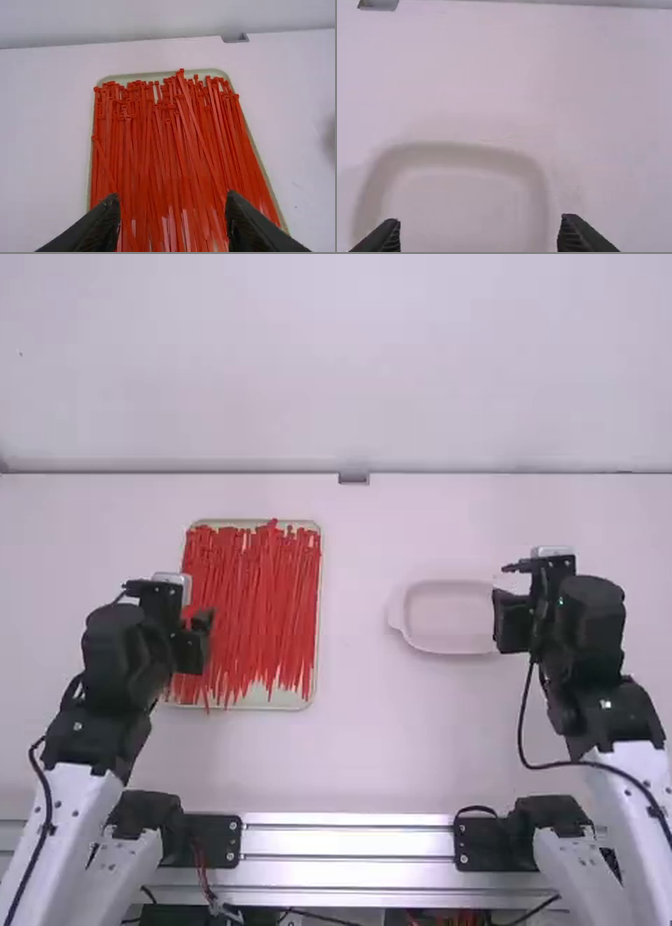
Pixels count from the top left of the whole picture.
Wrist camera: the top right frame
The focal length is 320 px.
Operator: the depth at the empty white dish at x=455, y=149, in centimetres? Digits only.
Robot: 34
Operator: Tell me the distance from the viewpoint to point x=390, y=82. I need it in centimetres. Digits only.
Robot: 41
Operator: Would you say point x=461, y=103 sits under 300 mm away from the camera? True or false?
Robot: false
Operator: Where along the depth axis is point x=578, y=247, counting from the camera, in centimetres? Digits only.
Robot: 9
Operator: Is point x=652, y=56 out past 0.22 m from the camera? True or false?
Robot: true
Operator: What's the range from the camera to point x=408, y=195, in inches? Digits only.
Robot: 13
